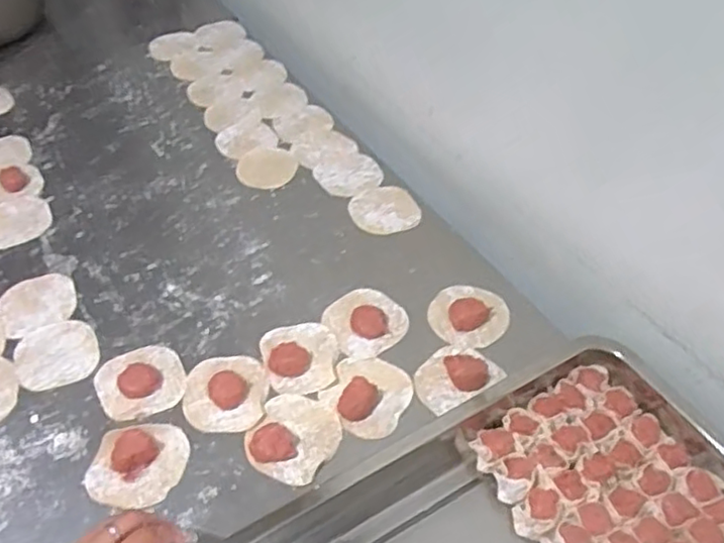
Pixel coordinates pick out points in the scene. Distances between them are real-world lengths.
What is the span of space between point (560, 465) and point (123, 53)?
2.894 feet

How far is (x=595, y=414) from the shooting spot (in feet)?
1.907

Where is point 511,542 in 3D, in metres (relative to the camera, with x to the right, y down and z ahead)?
(0.121, 0.219, 0.542)

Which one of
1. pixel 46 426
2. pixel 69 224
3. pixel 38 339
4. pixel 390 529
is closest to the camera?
pixel 390 529

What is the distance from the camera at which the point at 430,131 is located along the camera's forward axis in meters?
0.828

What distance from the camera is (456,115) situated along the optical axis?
794 mm

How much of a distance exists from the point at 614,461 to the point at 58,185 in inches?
28.11

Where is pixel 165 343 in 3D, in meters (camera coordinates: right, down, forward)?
(-0.201, 0.073, 0.667)

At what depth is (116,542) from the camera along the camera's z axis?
0.442 metres

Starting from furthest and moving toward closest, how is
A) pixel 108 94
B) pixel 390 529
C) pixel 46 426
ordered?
pixel 108 94, pixel 46 426, pixel 390 529

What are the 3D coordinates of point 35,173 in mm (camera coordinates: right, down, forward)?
(-426, -129, 850)

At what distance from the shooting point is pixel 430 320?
0.684 m

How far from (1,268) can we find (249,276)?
28.5 centimetres

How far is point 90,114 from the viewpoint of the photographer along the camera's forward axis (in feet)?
3.031

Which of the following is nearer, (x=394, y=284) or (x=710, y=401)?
(x=710, y=401)

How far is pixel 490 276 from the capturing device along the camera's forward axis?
28.89 inches

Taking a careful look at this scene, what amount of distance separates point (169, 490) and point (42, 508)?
0.349 ft

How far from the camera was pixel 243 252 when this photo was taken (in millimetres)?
751

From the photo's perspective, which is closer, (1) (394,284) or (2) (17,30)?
(1) (394,284)

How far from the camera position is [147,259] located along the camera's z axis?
2.442ft

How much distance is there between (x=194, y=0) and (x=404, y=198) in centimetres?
68.4

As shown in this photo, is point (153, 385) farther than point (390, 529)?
Yes

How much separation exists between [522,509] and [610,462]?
0.083 meters
